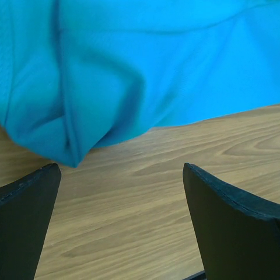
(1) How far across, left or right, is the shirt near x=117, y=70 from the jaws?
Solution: Left 0.1 centimeters
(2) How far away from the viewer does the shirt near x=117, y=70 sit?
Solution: 12.3 centimeters
